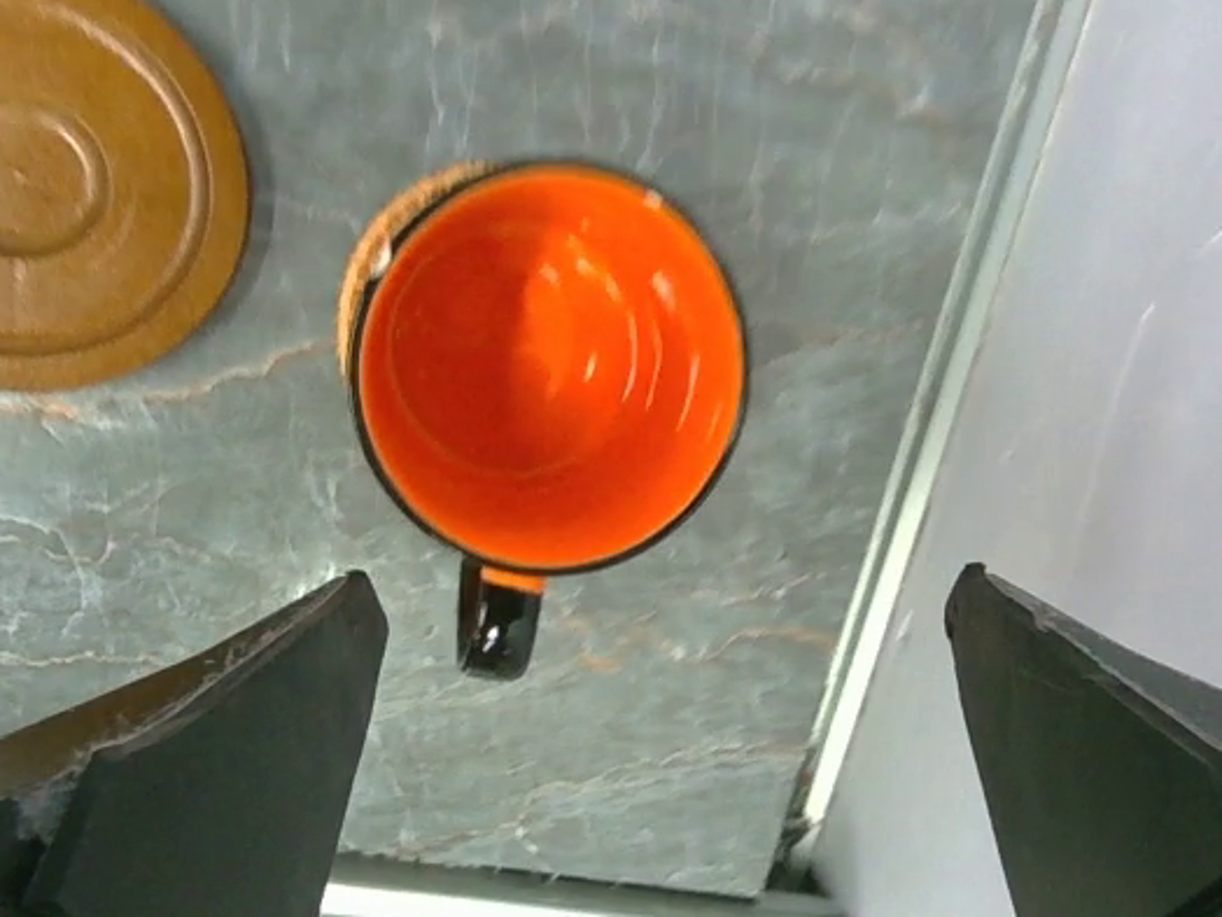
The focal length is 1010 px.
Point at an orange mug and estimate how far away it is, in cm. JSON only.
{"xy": [546, 332], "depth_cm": 29.2}
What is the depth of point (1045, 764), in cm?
11.2
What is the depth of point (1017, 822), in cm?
12.1
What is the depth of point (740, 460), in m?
0.333
